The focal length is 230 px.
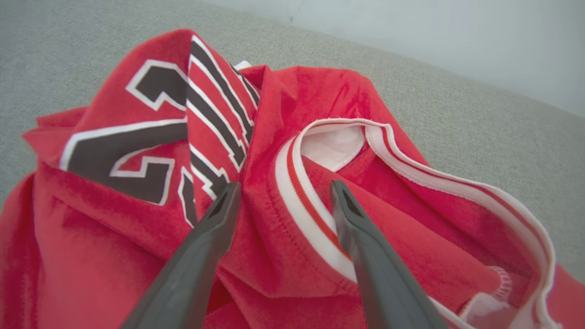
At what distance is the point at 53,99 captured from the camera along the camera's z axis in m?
0.18

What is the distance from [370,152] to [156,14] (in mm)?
274

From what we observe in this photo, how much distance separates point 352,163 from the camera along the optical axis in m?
0.16

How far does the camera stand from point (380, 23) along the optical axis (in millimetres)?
386

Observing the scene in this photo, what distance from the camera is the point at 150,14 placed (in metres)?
0.24

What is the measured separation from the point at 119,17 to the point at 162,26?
2.18 inches

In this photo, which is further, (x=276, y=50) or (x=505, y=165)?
(x=276, y=50)

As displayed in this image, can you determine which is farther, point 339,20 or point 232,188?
point 339,20

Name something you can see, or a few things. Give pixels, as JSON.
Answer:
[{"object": "number", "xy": [119, 150]}]

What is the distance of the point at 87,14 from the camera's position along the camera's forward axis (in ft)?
0.77

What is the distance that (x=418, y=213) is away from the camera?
151 millimetres

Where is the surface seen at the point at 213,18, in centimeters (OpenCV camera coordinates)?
(-8.7, -18.0, 24.2)

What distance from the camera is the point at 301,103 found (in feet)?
0.55

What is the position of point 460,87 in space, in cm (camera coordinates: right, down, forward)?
(16.5, -9.2, 21.5)

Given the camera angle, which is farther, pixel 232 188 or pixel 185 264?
pixel 232 188

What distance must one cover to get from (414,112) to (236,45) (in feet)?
0.59

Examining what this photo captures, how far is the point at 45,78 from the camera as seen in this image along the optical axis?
19.5 cm

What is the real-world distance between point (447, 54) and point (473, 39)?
1.90 inches
